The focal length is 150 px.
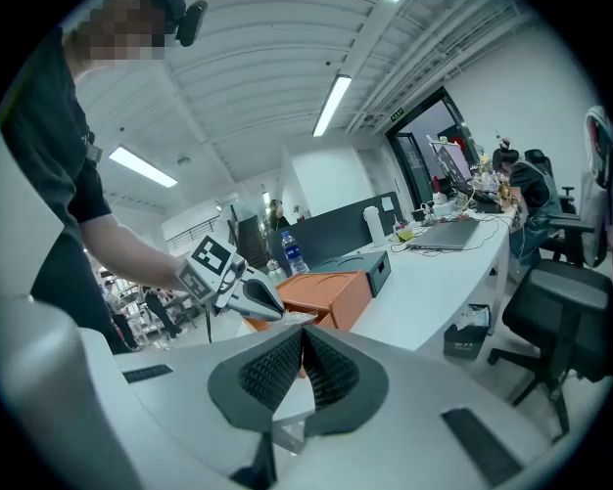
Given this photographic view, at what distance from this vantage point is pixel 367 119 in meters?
2.47

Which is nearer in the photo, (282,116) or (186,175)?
(282,116)

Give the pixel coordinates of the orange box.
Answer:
(329, 293)

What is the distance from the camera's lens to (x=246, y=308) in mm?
222

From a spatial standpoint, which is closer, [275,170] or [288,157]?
[288,157]

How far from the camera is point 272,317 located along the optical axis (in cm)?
24.0

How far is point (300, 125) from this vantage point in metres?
2.21

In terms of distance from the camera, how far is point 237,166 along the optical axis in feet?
9.00

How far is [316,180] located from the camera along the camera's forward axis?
2561mm

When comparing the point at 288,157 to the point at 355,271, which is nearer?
the point at 355,271

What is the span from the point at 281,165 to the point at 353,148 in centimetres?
159.0

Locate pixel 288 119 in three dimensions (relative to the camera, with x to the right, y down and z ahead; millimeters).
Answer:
(-276, -1963, 1910)

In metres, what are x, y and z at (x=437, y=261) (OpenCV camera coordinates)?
(0.380, 0.046, 0.347)

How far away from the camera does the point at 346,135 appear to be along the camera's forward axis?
2.68 meters

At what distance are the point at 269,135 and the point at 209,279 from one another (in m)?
2.86

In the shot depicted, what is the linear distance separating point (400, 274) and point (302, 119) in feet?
9.18

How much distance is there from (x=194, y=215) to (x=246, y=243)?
161.4 centimetres

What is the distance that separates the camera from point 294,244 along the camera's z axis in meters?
0.59
